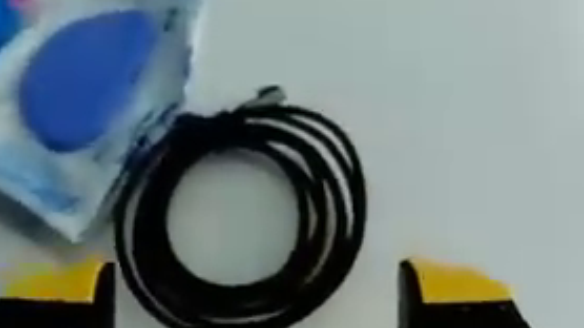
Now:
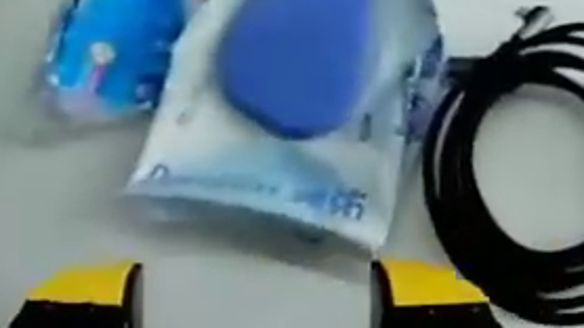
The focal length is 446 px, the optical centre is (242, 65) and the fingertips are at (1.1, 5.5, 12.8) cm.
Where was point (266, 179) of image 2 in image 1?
[22, 173]
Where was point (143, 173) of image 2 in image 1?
out of view
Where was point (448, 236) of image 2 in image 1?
[134, 248]
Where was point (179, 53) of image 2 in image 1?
out of view
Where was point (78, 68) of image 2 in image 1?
out of view
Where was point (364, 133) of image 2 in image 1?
[98, 156]
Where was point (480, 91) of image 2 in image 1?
[190, 145]
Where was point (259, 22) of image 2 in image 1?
[58, 52]
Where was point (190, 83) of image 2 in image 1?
out of view
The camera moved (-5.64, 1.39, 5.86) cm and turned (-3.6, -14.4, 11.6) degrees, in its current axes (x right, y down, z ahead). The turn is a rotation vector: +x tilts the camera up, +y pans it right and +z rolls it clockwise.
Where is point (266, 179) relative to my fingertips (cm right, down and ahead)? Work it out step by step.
Match in image 1: (22, 173)
Lens distortion: too large to triangulate
Depth by eye ≈ 16.9 cm
Right of the camera = (x - centre x) * depth / focal length = (266 - 242) * 16.9 / 446 = 0.9 cm
Down from the camera = (y - centre y) * depth / focal length = (179 - 65) * 16.9 / 446 = 4.3 cm
From the fingertips = (right, down, depth) - fingertips = (0.9, 4.3, 16.9) - (1.1, 5.5, 12.8) = (-0.2, -1.2, 4.1) cm
Between the fingers? no
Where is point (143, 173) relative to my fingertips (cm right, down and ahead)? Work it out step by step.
Match in image 1: out of view, so can't triangulate
Depth by eye ≈ 18.0 cm
Right of the camera ≈ -4.1 cm
Down from the camera ≈ 4.5 cm
From the fingertips = (right, down, depth) - fingertips = (-4.1, 4.5, 18.0) - (1.1, 5.5, 12.8) = (-5.2, -1.0, 5.2) cm
Between the fingers? no
